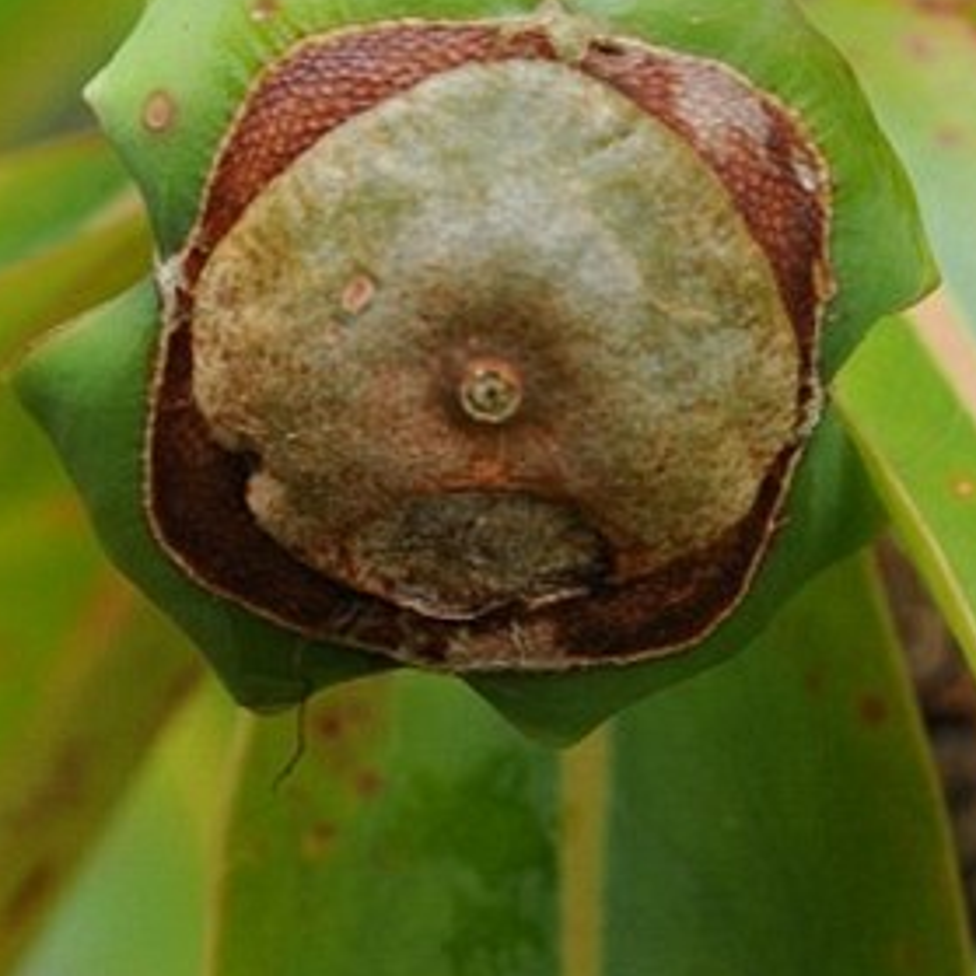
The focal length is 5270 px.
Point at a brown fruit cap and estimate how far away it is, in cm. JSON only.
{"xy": [491, 348], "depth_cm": 19.8}
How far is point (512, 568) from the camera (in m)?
0.202
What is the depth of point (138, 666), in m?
0.268
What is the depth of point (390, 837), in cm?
24.3
